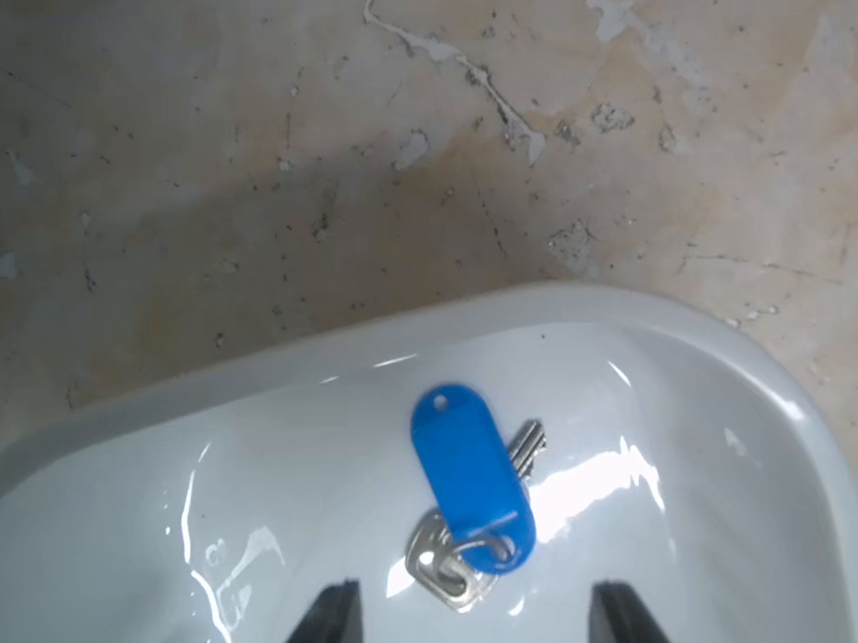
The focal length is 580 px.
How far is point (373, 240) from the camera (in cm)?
15.1
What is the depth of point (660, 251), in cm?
15.2
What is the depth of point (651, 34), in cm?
14.6
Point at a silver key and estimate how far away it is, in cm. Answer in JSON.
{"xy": [435, 564], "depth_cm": 16.0}
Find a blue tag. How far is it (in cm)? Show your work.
Pixel: (474, 482)
Edge pixels: (433, 388), (512, 569)
Apparent span = √((512 − 433)² + (569 − 388)²) = 197 px
Actual span ≈ 5.1 cm
Depth = focal length × actual span / apparent span = 580 × 5.1 / 197 = 15.0 cm
